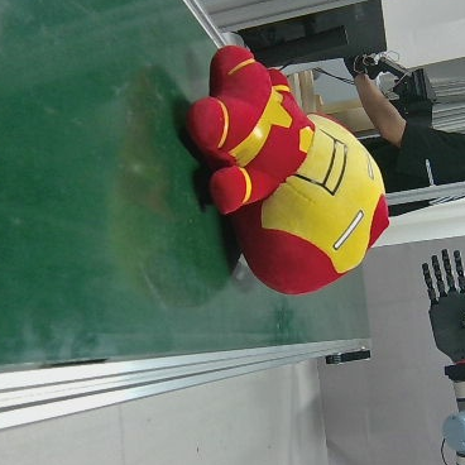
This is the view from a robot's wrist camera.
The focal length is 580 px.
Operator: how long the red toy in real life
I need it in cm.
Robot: About 19.5 cm
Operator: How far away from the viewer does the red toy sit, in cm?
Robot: About 42.5 cm
